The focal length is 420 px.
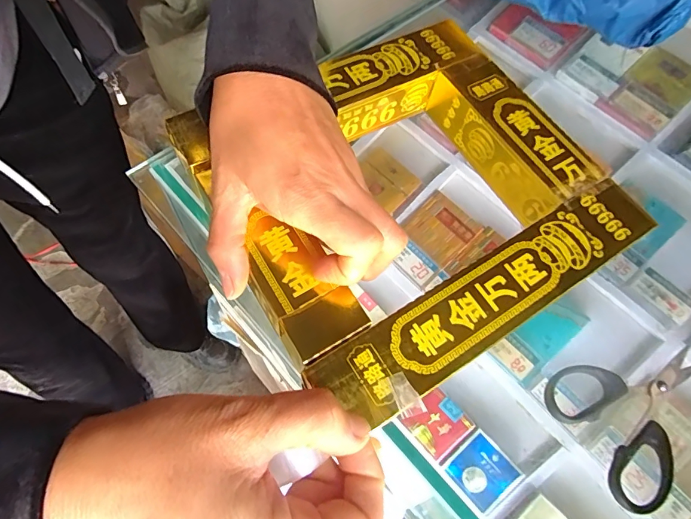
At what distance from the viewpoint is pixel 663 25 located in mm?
363

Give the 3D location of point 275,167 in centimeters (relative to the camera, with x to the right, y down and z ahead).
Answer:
(-3.4, -4.5, 20.0)

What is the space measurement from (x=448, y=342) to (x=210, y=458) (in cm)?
12.9

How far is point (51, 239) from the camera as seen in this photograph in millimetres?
1115

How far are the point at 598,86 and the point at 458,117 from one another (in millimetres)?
241

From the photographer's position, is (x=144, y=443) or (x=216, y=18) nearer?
(x=144, y=443)

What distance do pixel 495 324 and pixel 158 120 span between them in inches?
39.01

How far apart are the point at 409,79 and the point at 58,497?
301 mm

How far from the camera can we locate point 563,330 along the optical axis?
1.365ft

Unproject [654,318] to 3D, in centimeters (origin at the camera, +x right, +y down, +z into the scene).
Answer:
(28.7, 5.4, 40.2)

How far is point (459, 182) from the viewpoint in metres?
0.478

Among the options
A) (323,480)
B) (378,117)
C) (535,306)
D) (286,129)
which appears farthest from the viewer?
(378,117)

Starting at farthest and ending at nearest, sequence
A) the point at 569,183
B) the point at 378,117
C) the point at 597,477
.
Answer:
the point at 597,477 > the point at 378,117 > the point at 569,183

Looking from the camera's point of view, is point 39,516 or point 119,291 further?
point 119,291

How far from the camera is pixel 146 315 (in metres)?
0.880

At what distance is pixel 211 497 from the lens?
0.135 m

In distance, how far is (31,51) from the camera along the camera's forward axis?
36.7 centimetres

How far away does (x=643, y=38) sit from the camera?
38.0 cm

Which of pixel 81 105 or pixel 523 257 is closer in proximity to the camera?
pixel 523 257

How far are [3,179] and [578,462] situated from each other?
0.612 m

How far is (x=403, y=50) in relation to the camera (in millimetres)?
310

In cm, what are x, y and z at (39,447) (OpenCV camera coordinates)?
(-10.1, 6.2, 13.5)

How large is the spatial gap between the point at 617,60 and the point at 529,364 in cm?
33.7
